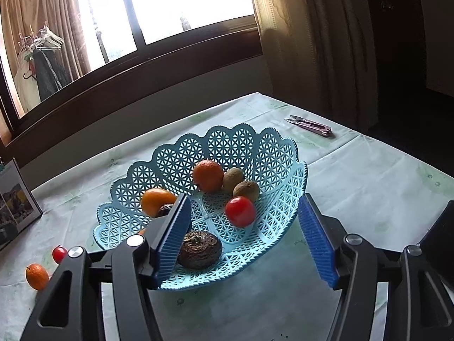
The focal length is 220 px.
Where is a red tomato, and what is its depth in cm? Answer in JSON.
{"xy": [240, 210], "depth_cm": 19.4}
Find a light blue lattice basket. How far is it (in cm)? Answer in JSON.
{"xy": [267, 158], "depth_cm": 24.3}
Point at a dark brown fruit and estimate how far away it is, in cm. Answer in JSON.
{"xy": [201, 250], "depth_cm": 16.2}
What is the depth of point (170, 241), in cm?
8.2
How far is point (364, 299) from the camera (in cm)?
4.3
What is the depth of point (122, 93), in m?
0.66
